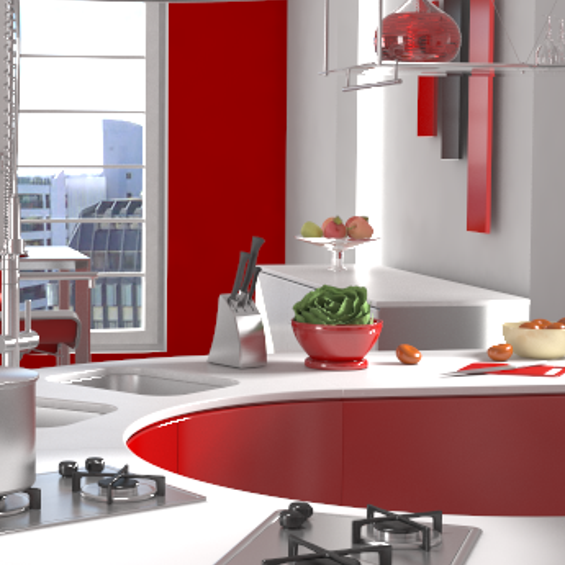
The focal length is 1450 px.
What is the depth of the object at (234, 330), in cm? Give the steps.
Endpoints: (228, 293), (228, 366)
Actual size ~ 18.5 cm
Size in the image = 366 - 293 = 73 px
Distance = focal length * actual size / size in the image = 1450 * 18.5 / 73 = 367.5 cm
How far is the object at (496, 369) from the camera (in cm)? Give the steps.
Endpoints: (445, 372), (561, 374)
Actual size ~ 28.4 cm
Size in the image = sqrt((561 - 445)**2 + (374 - 372)**2) = 116 px
Distance = focal length * actual size / size in the image = 1450 * 28.4 / 116 = 355.0 cm
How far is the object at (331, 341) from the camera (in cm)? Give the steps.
Endpoints: (292, 328), (381, 328)
Actual size ~ 22.4 cm
Size in the image = 381 - 292 = 89 px
Distance = focal length * actual size / size in the image = 1450 * 22.4 / 89 = 364.9 cm
